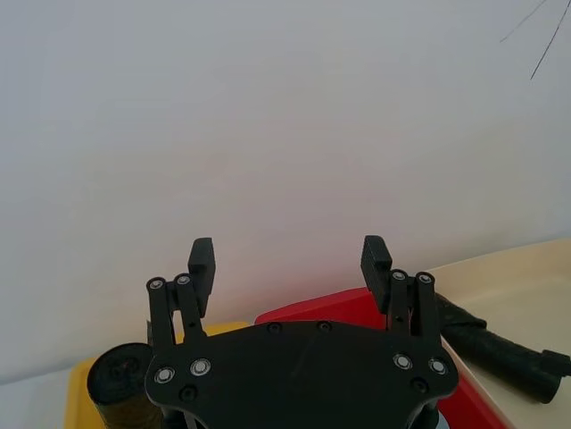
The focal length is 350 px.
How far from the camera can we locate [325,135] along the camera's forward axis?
0.376 m

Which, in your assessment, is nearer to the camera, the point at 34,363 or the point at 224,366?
the point at 224,366

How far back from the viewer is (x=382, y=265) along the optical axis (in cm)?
16.2

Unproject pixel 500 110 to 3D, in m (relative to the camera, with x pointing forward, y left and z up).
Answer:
(0.436, -0.271, 0.132)

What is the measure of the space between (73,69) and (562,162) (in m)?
0.649

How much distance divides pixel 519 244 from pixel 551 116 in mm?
225

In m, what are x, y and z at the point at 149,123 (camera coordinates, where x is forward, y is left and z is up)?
(0.324, 0.125, 0.085)

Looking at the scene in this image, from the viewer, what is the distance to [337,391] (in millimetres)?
98

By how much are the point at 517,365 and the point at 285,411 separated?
42.0 centimetres

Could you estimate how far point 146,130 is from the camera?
326 mm

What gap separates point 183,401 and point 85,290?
1.189 feet

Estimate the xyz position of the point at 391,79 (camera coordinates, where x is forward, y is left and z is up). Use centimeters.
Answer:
(36.7, -11.2, 14.4)

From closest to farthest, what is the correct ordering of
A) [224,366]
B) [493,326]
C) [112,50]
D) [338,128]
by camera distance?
[224,366] → [112,50] → [338,128] → [493,326]

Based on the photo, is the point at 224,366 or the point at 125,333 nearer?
the point at 224,366

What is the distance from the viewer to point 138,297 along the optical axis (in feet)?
1.380

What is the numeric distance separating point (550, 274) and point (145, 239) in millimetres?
639

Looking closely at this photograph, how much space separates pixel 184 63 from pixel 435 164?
321mm

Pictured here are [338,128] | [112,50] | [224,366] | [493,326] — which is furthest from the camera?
[493,326]

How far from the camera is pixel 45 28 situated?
0.270m

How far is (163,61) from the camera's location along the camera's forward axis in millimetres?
303

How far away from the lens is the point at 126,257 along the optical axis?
392 millimetres

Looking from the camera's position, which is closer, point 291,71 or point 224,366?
point 224,366

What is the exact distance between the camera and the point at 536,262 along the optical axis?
0.571m
